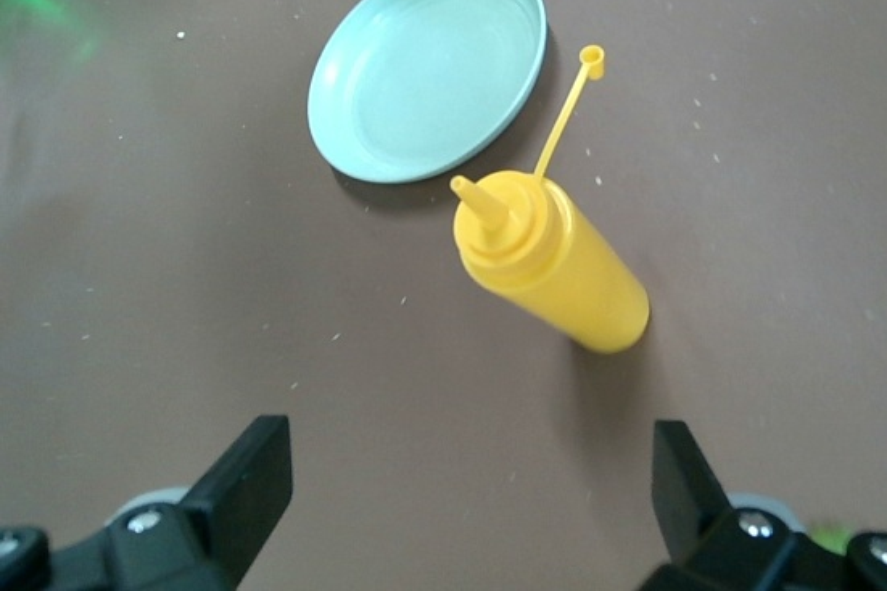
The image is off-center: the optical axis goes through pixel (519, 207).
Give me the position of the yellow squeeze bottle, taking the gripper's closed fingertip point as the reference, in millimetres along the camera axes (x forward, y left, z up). (53, -15, 45)
